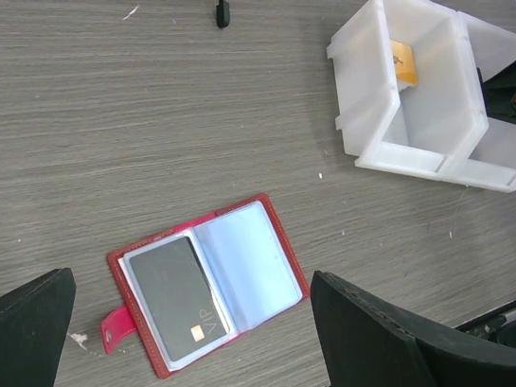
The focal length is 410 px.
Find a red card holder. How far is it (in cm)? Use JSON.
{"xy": [124, 322], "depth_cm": 30.4}
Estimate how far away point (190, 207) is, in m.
0.353
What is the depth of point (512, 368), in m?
0.056
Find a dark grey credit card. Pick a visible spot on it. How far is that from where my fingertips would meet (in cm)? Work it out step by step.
Where the fingertips would meet: at (189, 278), depth ≈ 14.9 cm
Dark grey credit card: at (169, 274), depth ≈ 32.2 cm
Ahead = object depth - fingertip depth = 32.2 - 14.9 = 17.3 cm
Right of the fingertips ≈ -1.9 cm
Down from the fingertips ≈ 1.8 cm
Straight-line distance = sqrt(ahead^2 + right^2 + down^2) = sqrt(17.3^2 + (-1.9)^2 + 1.8^2) = 17.5 cm
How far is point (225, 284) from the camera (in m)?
0.337
